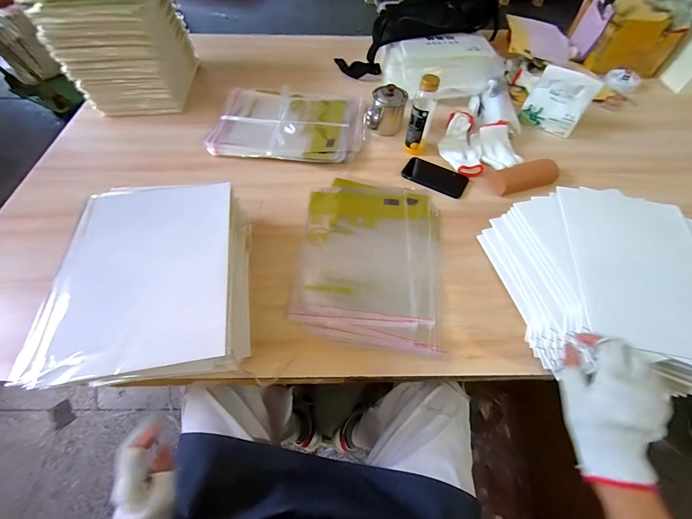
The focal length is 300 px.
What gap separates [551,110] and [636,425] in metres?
0.763

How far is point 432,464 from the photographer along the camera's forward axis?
1.643 feet

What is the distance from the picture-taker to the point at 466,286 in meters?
0.563

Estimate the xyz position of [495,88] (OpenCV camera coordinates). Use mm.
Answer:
(398, -458, 801)

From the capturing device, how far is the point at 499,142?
746 mm

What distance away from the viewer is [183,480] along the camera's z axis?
0.466 meters

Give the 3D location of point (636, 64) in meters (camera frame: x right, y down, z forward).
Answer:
(0.885, -0.595, 0.914)

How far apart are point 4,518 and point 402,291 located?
4.834 feet

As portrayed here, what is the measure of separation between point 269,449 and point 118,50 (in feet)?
2.911

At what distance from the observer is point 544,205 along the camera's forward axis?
21.08 inches

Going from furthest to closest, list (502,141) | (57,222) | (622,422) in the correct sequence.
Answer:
(502,141), (57,222), (622,422)

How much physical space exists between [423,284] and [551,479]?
0.937 m

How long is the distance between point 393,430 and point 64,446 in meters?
1.223

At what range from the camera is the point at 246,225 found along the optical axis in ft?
1.969

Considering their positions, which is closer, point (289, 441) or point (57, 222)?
point (57, 222)

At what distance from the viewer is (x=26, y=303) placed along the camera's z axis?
53.7cm

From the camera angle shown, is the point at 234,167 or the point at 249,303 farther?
the point at 234,167

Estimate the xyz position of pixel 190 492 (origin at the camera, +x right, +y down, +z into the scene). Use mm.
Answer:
(-233, 351, 452)

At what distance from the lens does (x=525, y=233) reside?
53.4cm

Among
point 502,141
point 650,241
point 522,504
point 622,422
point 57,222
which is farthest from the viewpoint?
point 522,504

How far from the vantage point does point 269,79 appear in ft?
2.924

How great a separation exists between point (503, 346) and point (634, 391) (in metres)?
0.211
